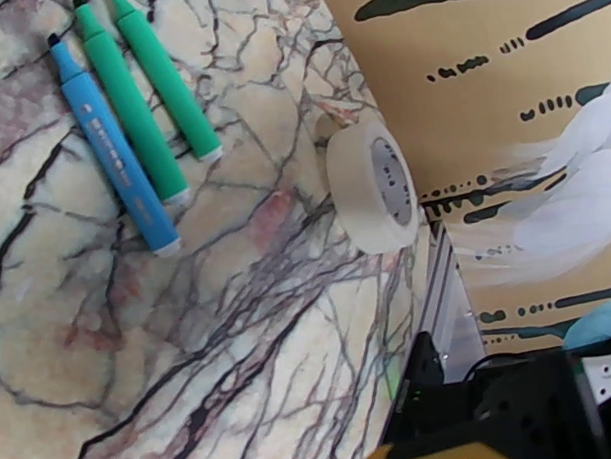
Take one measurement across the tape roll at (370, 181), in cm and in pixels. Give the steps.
Actual span ≈ 11.2 cm
Opposite edges: (352, 125), (390, 250)
Apparent span = √((390 - 352)² + (250 - 125)²) = 131 px
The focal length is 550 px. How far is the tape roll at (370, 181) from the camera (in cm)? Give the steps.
Distance = focal length · actual span / apparent span = 550 · 11.2 / 131 = 47.0 cm
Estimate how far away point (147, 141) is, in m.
0.27
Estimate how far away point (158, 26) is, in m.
0.32
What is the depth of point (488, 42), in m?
0.56
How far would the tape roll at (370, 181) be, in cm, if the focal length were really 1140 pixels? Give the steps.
Distance = focal length · actual span / apparent span = 1140 · 11.2 / 131 = 97.5 cm
